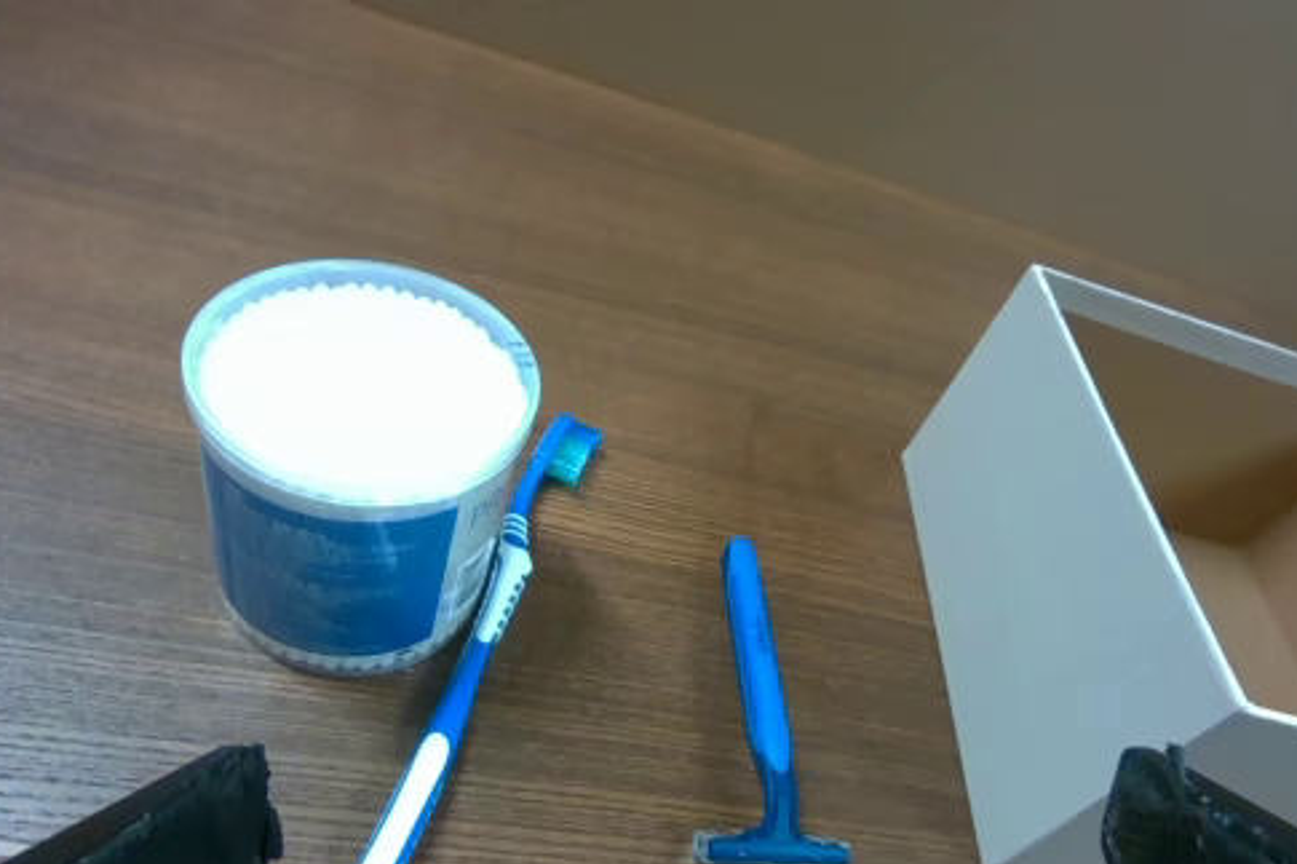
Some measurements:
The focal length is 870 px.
Physically, the container located at 351,576 is about eleven centimetres in length.
The width of the container located at 351,576 is seven centimetres.
In camera coordinates, the container located at 351,576 has a depth of twenty centimetres.
